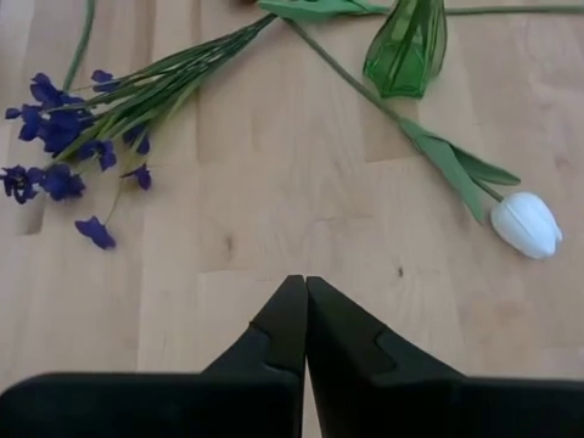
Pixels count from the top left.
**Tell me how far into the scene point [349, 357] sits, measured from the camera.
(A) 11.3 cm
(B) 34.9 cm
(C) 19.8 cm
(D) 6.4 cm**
D

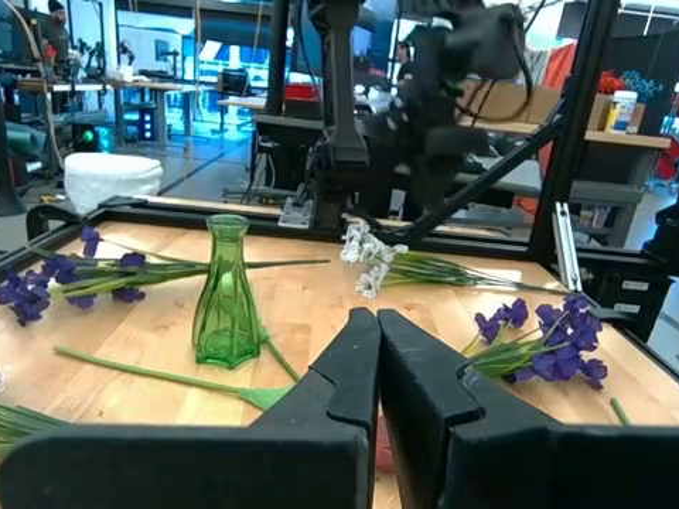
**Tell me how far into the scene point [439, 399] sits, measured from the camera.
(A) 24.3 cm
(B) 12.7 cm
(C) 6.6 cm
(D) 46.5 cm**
C

